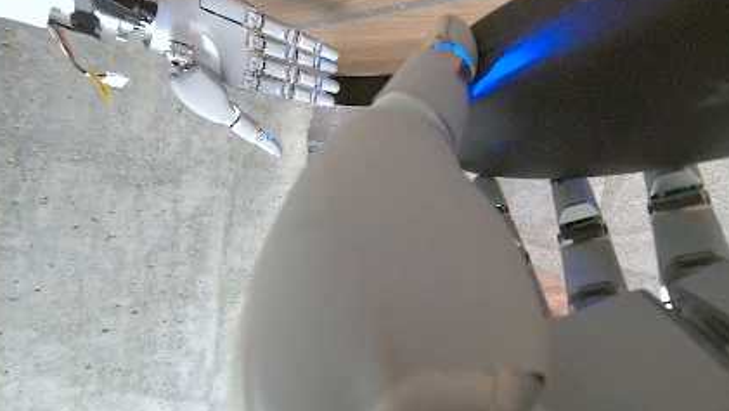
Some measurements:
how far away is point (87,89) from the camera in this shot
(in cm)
78.5 centimeters
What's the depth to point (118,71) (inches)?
31.9 inches
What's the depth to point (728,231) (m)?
0.373 meters
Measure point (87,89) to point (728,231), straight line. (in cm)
100.9 centimeters
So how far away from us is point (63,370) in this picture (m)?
0.822 meters
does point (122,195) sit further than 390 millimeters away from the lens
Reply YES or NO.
YES
